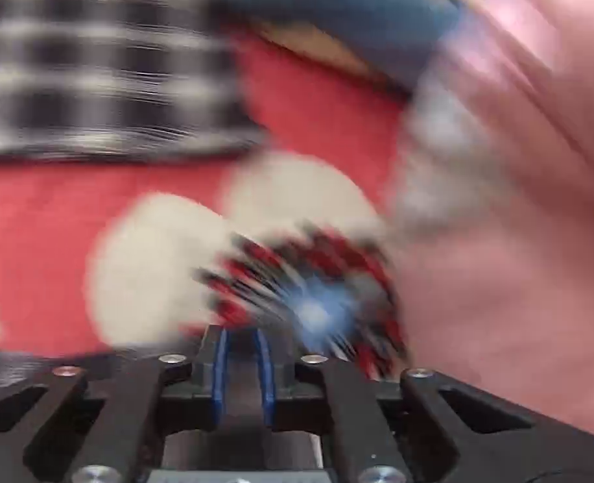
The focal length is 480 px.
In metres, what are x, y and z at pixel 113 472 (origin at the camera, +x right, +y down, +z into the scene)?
(-0.025, 0.032, 0.058)

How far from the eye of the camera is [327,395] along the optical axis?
0.293ft

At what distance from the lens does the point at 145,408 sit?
7.6 cm

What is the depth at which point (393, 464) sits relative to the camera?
65 mm

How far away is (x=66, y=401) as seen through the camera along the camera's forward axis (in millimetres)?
76

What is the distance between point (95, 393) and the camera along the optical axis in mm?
85

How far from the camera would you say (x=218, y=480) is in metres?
0.059

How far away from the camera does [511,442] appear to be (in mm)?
67

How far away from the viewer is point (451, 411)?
0.079 meters

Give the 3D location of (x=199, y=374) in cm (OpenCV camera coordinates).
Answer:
(-2.1, 2.9, 10.2)

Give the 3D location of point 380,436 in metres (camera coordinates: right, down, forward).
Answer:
(0.014, 0.031, 0.072)

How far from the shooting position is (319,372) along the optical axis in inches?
3.96
